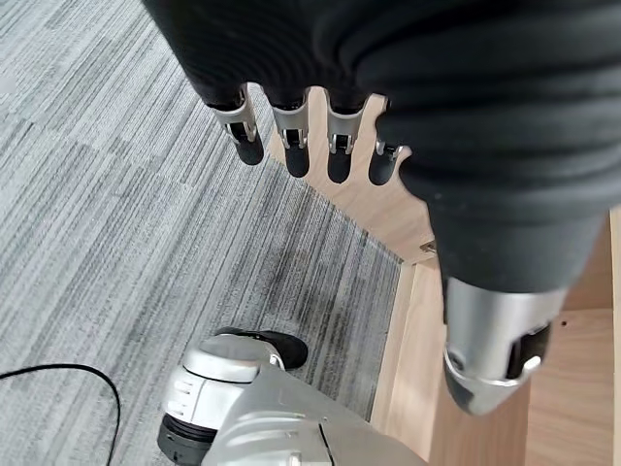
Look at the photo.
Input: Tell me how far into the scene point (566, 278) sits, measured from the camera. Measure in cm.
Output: Approx. 6.6 centimeters.
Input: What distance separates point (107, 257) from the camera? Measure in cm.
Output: Approx. 56.9 centimeters.
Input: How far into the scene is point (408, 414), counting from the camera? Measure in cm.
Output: Approx. 59.8 centimeters.
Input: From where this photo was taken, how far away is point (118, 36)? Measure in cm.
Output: Approx. 69.0 centimeters.
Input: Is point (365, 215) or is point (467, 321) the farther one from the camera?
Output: Point (365, 215).
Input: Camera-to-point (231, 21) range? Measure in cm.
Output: Approx. 6.6 centimeters.
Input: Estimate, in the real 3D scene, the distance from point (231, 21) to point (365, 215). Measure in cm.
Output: Approx. 59.3 centimeters.
